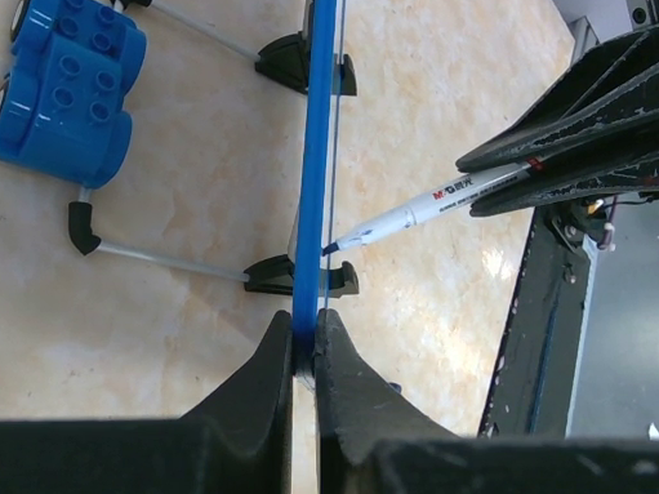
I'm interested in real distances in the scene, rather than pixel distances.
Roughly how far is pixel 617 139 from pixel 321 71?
0.103 metres

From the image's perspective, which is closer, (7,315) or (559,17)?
(7,315)

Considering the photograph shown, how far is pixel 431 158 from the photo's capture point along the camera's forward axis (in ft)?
1.614

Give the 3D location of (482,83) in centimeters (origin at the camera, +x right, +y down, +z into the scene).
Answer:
(15.9, -17.0, 58.5)

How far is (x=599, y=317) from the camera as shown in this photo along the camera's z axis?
2.164ft

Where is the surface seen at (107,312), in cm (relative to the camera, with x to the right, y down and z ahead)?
(-11.0, 3.2, 27.0)

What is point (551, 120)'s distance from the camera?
207mm

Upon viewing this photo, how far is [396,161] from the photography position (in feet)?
1.499

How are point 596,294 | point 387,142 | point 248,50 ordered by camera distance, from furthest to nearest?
point 596,294, point 387,142, point 248,50

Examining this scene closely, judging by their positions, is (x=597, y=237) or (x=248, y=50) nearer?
(x=248, y=50)

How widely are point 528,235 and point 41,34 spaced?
19.26 inches

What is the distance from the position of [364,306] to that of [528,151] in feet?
0.736

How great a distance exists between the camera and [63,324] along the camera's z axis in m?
0.255

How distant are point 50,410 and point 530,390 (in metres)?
0.424

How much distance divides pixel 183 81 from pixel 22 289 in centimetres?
15.3

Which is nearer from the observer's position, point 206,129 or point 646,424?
point 206,129

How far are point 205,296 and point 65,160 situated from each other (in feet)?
0.349

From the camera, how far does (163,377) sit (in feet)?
0.931

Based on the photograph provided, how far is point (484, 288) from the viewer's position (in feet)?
1.672

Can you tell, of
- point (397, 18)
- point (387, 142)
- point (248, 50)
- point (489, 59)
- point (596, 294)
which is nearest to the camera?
point (248, 50)

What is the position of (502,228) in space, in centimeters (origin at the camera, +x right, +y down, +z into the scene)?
(16.9, -1.8, 55.4)

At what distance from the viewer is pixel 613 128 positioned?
17.9 centimetres

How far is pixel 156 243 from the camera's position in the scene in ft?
0.970
